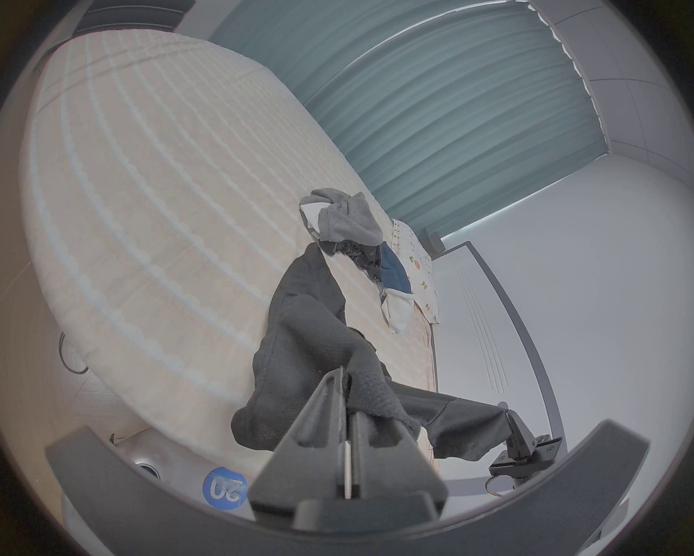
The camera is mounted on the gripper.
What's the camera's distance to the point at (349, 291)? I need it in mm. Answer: Maybe 501 mm.
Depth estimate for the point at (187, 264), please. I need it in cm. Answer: Maybe 20.8 cm.
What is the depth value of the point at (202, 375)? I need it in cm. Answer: The point at (202, 375) sits about 17.2 cm away.
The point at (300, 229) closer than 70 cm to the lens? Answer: yes
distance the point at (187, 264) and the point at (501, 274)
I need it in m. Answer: They're about 1.295 m apart.
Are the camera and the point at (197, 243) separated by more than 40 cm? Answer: no
